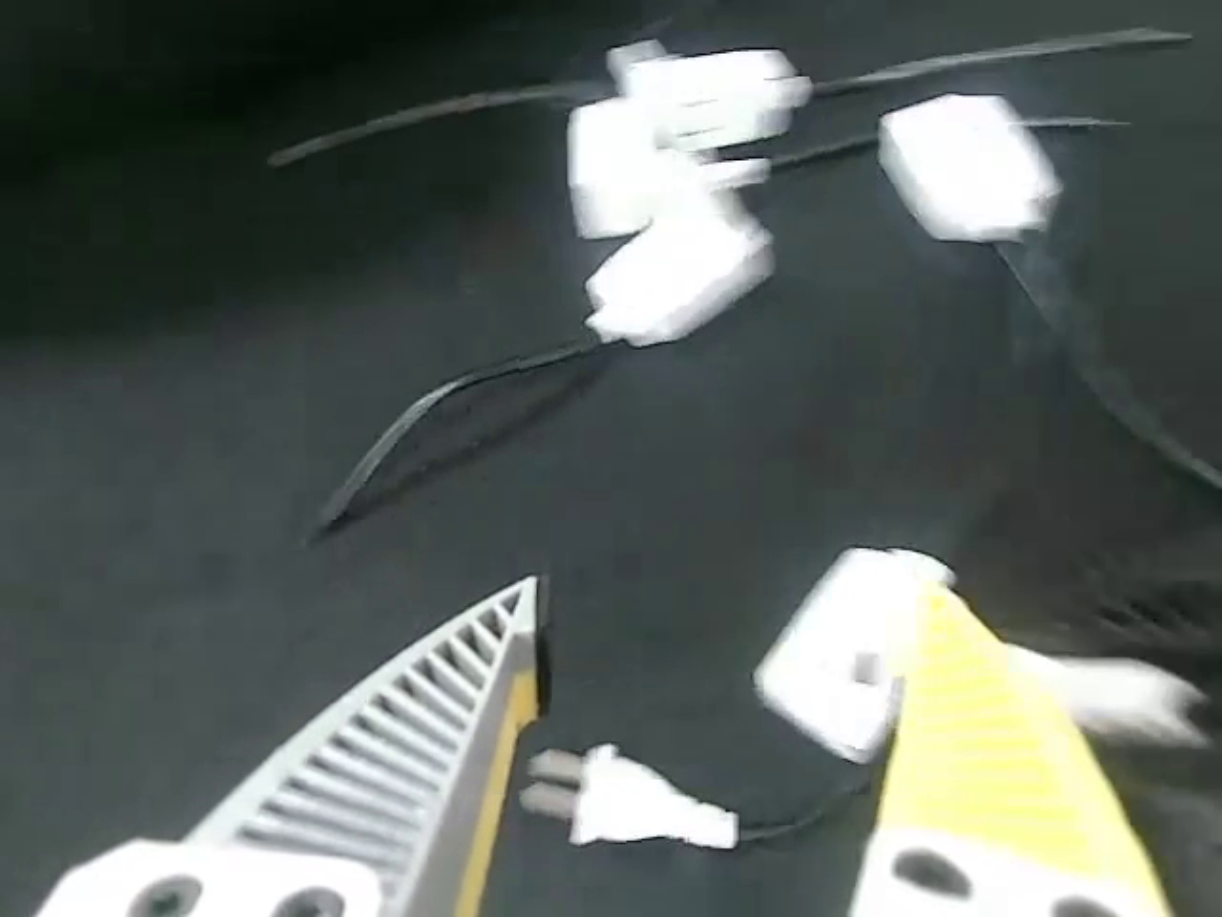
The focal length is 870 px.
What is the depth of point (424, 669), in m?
0.105
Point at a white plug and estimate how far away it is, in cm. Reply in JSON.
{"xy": [969, 170], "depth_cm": 28.4}
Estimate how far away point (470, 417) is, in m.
0.284
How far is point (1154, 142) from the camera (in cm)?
27.9
